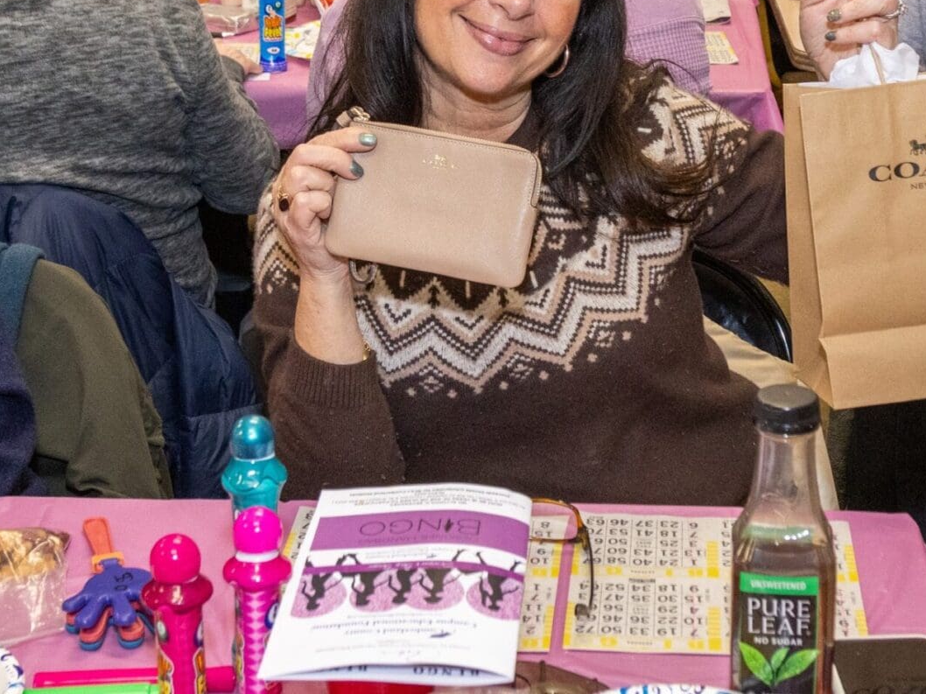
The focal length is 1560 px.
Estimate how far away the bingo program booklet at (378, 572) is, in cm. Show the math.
Edges: (284, 585), (524, 584)
Real size ≈ 14.9 cm
Size in the image = sqrt((524 - 284)^2 + (585 - 584)^2) = 240 px
Distance = focal length * real size / size in the image = 1560 * 14.9 / 240 = 96.8 cm
